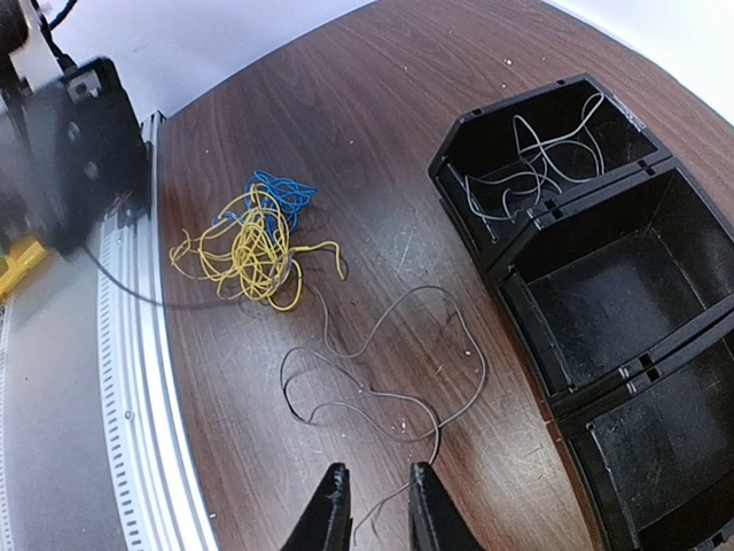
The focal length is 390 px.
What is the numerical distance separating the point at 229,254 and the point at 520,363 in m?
0.32

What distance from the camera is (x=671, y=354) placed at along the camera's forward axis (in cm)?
17.7

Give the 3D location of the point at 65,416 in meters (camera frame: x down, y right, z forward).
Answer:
(0.192, -0.413, 0.386)

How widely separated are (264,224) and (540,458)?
1.069ft

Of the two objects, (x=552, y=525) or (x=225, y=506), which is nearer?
(x=552, y=525)

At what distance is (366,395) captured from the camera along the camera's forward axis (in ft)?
1.00

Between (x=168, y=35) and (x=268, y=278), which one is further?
(x=168, y=35)

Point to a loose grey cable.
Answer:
[482, 366]

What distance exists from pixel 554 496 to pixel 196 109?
75.7 centimetres

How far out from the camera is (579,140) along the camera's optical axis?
33.7cm

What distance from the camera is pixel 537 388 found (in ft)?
0.88

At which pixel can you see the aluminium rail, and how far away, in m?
(138,402), 0.363 m

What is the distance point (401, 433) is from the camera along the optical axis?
0.28 m

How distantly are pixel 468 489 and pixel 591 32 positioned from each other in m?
0.60

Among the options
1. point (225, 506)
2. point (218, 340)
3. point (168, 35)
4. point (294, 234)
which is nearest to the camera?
point (225, 506)

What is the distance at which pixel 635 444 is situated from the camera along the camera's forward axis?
22.1 centimetres

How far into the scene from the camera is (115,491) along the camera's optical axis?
319mm

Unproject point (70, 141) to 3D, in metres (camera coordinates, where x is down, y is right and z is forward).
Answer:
(-0.052, -0.120, 0.116)

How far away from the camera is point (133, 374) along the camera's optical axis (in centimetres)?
38.0
